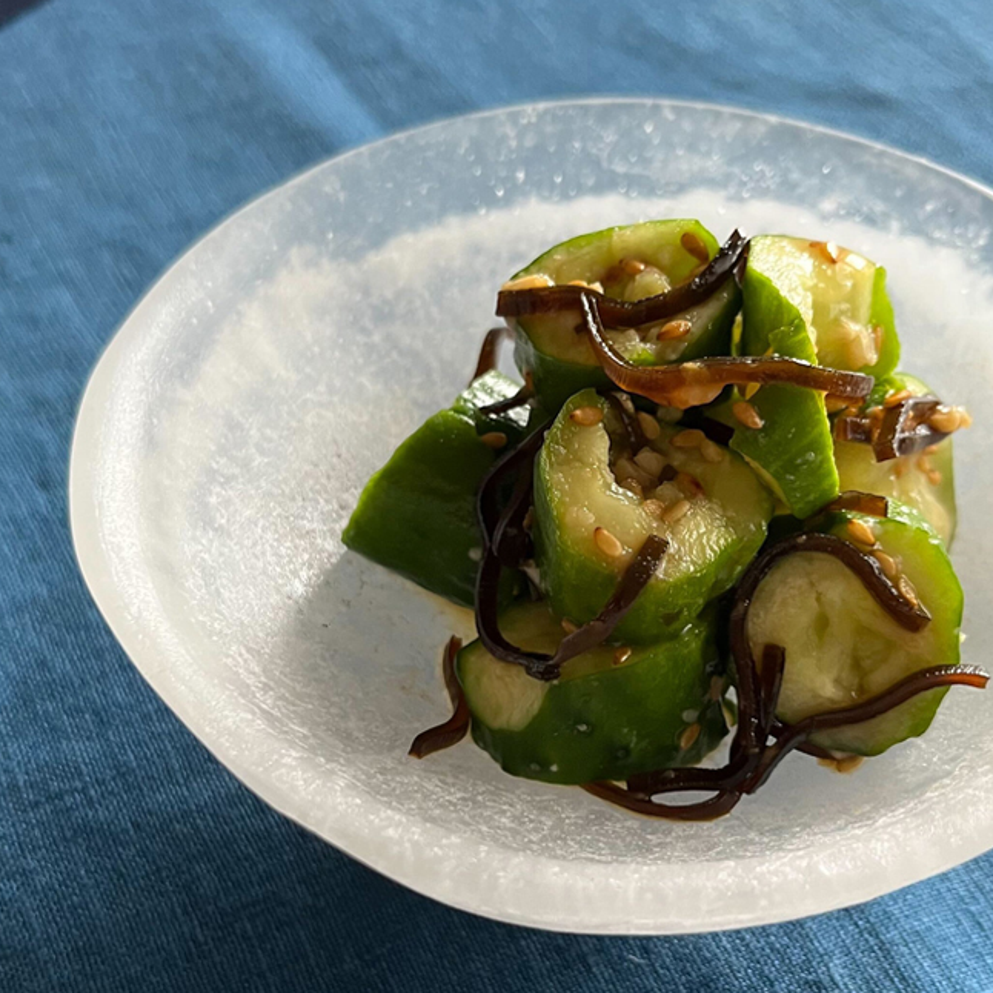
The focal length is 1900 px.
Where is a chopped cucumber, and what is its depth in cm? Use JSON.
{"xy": [592, 704], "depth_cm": 23.4}
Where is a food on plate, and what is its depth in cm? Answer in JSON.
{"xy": [686, 520], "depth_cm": 23.3}
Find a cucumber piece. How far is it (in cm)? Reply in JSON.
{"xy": [812, 331], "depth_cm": 24.6}
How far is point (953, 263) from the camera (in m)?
0.288
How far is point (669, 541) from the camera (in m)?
0.229
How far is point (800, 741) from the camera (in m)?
0.239
